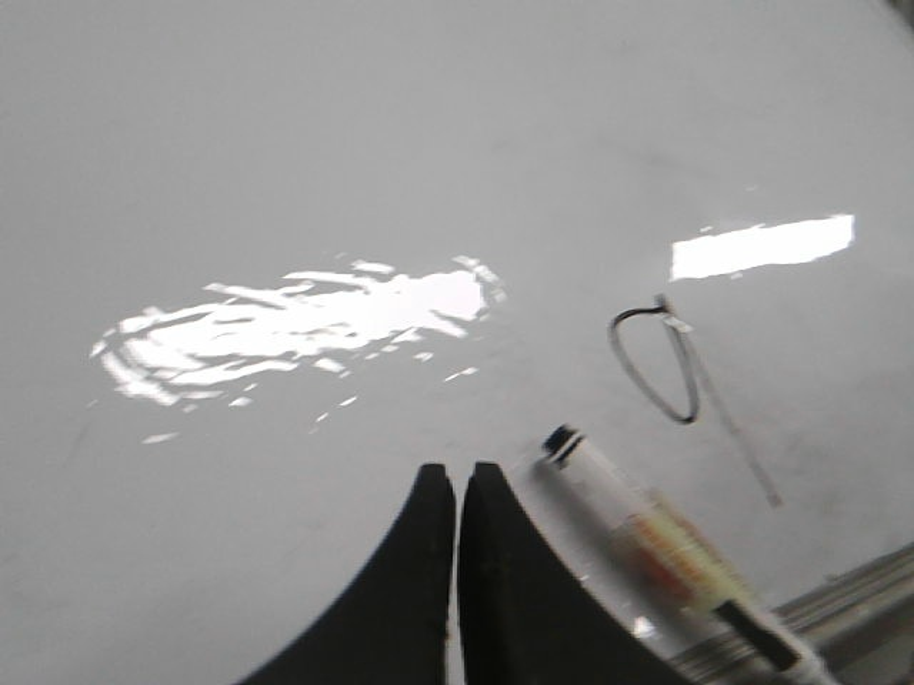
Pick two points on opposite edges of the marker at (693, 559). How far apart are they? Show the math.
True size ~ 2.5 cm
Endpoints: (665, 589), (710, 543)
Size in the image = sqrt((710 - 665)**2 + (589 - 543)**2) = 64 px
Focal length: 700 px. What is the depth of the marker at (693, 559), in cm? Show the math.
Distance from the camera = focal length * true size / size in the image = 700 * 2.5 / 64 = 27.3 cm
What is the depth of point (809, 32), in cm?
55.1
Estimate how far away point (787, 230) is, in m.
0.41
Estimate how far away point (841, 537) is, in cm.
29.7
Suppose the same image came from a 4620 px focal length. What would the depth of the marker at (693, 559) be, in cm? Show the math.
Distance from the camera = focal length * true size / size in the image = 4620 * 2.5 / 64 = 180.5 cm
